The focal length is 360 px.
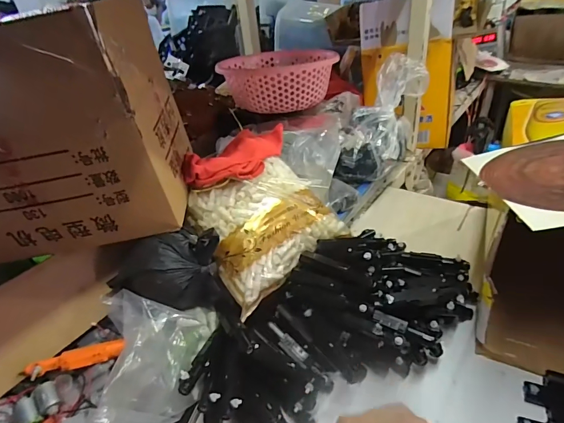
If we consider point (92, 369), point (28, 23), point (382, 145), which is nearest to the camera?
point (28, 23)

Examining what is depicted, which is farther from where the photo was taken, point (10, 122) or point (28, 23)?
point (10, 122)

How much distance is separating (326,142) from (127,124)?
377 mm

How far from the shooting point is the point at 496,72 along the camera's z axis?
1.409m

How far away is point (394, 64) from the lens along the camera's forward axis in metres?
0.812

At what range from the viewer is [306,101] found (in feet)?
2.658

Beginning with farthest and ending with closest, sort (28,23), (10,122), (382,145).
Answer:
(382,145) → (10,122) → (28,23)

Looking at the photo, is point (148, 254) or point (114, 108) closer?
point (114, 108)

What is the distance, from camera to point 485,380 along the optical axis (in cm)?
46.8

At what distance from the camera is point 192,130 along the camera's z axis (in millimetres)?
831

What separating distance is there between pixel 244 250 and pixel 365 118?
42.8 centimetres

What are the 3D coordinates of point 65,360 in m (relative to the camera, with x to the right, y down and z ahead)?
(-0.279, 0.193, 0.480)

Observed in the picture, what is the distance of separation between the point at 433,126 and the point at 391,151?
1.039ft

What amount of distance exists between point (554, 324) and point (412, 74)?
579 millimetres

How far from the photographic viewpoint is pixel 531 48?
4.913 ft

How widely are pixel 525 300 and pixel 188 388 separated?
1.574 ft

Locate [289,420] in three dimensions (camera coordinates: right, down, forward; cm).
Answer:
(1.0, 25.8, 44.9)

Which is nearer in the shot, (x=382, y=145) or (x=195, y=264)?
(x=195, y=264)

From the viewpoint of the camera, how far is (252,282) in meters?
0.535

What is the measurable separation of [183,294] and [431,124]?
0.803m

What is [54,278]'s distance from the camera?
523 mm

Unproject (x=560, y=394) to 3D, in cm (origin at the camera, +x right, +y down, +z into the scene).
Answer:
(33.4, 21.9, 42.7)

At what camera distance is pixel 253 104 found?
2.671ft
